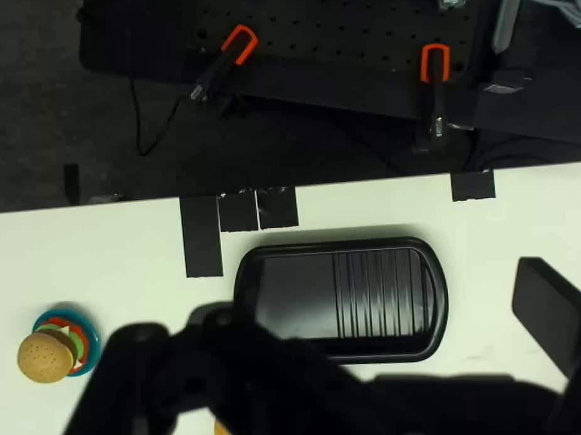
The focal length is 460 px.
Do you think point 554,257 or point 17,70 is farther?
point 17,70

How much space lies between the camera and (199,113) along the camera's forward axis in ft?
4.603

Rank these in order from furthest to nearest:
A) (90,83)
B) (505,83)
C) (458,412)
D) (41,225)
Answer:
(90,83) → (41,225) → (505,83) → (458,412)

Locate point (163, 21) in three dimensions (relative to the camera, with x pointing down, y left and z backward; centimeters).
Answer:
(-23.0, 14.9, -54.1)

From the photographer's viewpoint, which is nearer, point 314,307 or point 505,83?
point 505,83

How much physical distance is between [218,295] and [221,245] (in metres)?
0.068

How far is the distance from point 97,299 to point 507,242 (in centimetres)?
53.4

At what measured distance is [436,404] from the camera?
87 millimetres

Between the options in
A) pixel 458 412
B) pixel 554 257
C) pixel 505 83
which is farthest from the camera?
pixel 554 257

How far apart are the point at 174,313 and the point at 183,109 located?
0.934m

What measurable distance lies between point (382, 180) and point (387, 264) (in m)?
0.102

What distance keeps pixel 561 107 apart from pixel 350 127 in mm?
864

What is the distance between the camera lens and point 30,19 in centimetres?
145.6

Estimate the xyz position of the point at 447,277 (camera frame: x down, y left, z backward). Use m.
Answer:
(0.074, -0.194, -0.562)

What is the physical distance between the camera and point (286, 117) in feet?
4.477

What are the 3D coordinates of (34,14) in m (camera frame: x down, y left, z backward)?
(-0.637, 0.800, -1.452)

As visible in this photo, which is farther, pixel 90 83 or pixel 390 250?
pixel 90 83

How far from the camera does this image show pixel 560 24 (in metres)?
0.492

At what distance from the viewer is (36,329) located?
60.3 cm

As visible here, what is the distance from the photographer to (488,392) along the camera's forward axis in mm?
91

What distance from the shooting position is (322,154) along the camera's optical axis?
136.2 cm

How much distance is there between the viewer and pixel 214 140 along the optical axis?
140.4 cm

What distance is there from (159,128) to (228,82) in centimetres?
96.3
